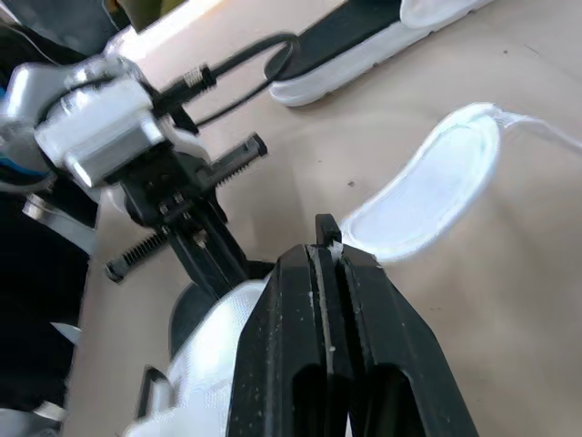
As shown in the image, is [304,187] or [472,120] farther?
[304,187]

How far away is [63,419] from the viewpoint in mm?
222

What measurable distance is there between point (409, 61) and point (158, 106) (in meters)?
0.206

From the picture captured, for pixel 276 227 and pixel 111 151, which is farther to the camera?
pixel 276 227

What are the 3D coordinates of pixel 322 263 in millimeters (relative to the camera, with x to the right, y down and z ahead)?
(6, 10, 77)

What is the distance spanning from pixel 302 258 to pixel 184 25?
2.013 feet

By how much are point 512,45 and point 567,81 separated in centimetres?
5.4

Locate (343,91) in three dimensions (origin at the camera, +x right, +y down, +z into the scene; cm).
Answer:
(4.0, -10.1, 28.4)

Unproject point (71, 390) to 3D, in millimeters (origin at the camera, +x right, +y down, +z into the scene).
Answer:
(-146, 113, 232)

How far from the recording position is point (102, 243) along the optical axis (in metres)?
0.317

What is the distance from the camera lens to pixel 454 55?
254 millimetres

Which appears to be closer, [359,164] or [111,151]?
[111,151]

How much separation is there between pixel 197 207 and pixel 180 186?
14 millimetres

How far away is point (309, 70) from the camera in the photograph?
0.898 ft

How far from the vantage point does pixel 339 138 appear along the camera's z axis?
25.3cm

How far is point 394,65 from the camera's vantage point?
0.274 meters

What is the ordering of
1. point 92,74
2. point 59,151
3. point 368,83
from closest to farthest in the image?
point 59,151, point 92,74, point 368,83

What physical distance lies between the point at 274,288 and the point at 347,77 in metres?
0.241

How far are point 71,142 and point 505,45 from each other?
0.873 ft

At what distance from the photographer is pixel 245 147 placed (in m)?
0.197

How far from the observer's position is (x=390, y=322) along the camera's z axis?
2.45 inches

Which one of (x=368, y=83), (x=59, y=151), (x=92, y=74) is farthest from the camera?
(x=368, y=83)

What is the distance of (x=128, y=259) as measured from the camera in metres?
0.191
